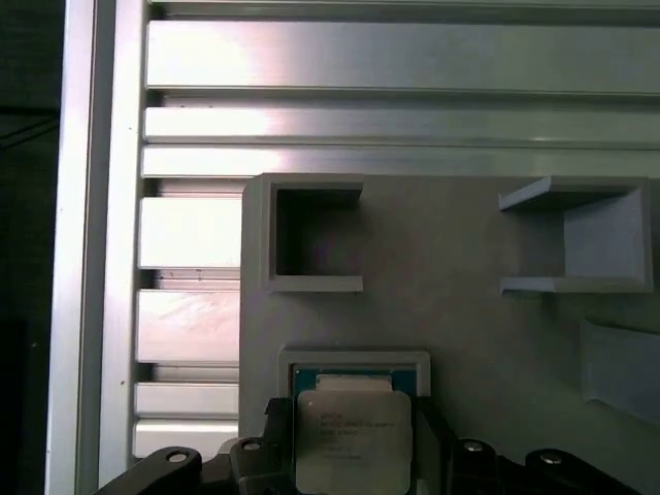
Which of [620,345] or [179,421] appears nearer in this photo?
[620,345]

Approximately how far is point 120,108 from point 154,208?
1.87 inches

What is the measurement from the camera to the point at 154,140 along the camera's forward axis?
0.594 feet

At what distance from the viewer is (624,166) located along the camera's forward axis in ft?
0.588

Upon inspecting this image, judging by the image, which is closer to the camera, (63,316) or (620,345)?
(620,345)

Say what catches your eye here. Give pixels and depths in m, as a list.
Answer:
- grey fixture [464,329]: 0.168 m
- cpu [351,433]: 0.147 m
- slatted aluminium desk [411,61]: 0.181 m

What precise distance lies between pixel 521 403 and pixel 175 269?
0.156m

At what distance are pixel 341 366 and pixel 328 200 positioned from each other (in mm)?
63

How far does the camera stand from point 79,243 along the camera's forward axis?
17.6 centimetres

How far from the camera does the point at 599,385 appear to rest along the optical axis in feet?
0.524

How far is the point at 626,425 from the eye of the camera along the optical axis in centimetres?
16.7

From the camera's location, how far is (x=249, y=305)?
168 millimetres

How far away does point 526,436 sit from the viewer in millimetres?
166

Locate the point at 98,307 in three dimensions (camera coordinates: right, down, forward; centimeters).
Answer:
(-10.0, 2.4, 17.7)

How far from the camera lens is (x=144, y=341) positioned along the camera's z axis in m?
0.175

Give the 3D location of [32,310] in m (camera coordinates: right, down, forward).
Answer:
(-0.739, 0.148, 1.012)

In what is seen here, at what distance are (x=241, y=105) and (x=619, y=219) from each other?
154mm
